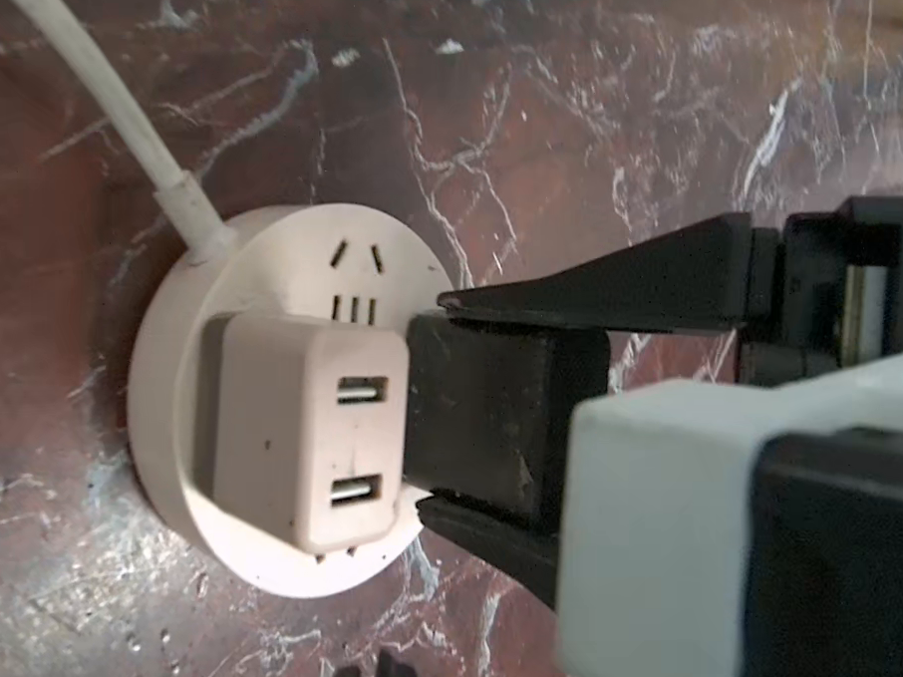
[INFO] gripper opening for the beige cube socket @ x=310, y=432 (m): 0.040
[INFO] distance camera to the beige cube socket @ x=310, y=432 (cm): 12.1
